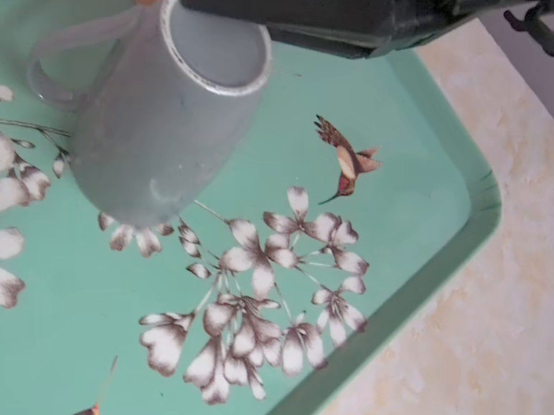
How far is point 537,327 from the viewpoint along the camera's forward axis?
1.504ft

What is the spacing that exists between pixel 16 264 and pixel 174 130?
10.4cm

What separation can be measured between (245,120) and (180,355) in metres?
0.124

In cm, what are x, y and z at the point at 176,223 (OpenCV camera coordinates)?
(-6.0, 0.9, 28.8)

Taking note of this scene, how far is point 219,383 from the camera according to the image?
0.268 metres

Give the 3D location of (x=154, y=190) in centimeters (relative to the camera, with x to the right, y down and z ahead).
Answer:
(-6.2, -0.9, 24.1)

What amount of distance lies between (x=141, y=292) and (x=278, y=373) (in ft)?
0.317

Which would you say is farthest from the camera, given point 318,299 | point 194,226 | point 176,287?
point 318,299

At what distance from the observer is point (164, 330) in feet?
0.850

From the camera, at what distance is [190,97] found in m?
0.203

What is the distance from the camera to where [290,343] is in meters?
0.307

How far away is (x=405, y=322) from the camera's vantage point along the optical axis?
0.347 meters

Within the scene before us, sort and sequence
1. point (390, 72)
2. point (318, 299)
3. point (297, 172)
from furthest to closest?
point (390, 72) > point (297, 172) > point (318, 299)

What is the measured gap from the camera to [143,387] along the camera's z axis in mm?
240

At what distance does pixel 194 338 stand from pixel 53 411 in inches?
3.49

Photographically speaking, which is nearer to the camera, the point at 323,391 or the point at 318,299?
the point at 323,391

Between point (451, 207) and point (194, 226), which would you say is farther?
point (451, 207)

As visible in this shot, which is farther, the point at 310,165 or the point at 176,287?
the point at 310,165

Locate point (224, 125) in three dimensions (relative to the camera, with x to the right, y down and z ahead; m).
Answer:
(-0.024, -0.033, 0.217)

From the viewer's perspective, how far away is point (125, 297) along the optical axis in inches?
9.92

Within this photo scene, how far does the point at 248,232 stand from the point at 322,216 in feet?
0.210

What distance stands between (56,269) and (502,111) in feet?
1.487

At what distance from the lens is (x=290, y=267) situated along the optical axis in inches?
12.92
